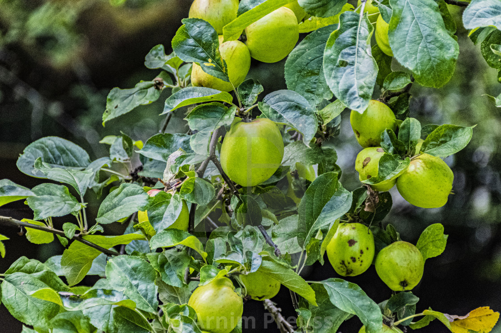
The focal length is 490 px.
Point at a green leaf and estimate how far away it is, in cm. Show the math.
Pixel: (350, 61)
Edges: (350, 11), (353, 108)
Size in the image = √((353 − 350)² + (108 − 11)²) = 97 px
Physical size ≈ 8.6 cm
Distance = focal length × physical size ÷ size in the image = 490 × 8.6 ÷ 97 = 43.4 cm
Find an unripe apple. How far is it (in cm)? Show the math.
Pixel: (252, 151)
Edges: (235, 182), (269, 119)
Size in the image = √((269 − 235)² + (182 − 119)²) = 72 px
Physical size ≈ 7.1 cm
Distance = focal length × physical size ÷ size in the image = 490 × 7.1 ÷ 72 = 48.3 cm
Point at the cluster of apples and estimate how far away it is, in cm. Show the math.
Pixel: (418, 174)
Edges: (350, 115), (445, 204)
Size in the image = √((445 − 350)² + (204 − 115)²) = 130 px
Physical size ≈ 14.0 cm
Distance = focal length × physical size ÷ size in the image = 490 × 14.0 ÷ 130 = 52.8 cm
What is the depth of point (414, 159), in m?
0.531
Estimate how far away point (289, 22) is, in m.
0.515
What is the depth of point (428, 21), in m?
0.441
